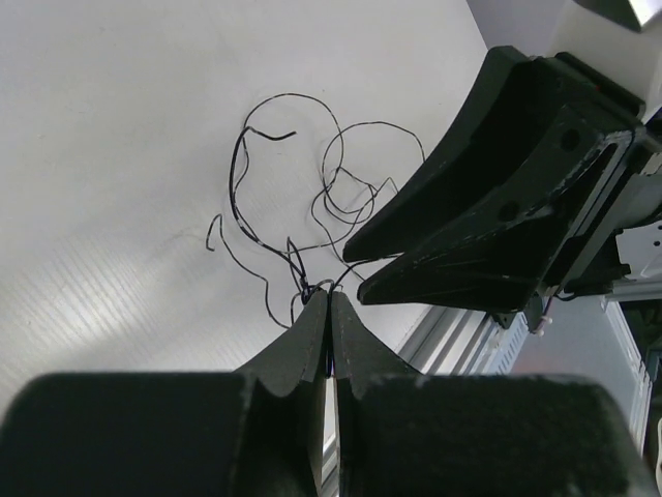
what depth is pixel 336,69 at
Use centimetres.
About 43.5 centimetres.
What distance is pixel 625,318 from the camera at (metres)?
About 0.895 metres.
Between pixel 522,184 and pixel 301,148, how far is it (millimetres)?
About 269 millimetres.
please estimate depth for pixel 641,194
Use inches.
About 5.9 inches.
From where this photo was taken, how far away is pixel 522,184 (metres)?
About 0.146 metres.
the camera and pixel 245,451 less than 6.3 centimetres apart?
Yes.
